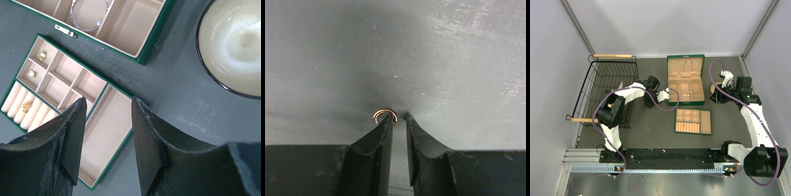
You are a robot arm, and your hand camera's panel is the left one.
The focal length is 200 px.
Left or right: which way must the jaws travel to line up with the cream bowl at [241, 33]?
Right.
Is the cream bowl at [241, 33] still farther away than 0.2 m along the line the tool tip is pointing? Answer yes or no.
No.
